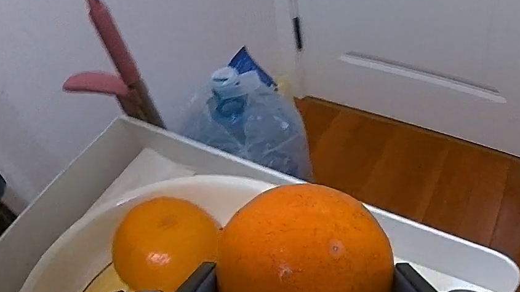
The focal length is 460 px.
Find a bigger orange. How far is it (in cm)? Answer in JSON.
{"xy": [304, 266], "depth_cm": 11.8}
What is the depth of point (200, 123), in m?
0.937
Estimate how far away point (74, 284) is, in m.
0.242
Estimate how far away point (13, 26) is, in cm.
61.0
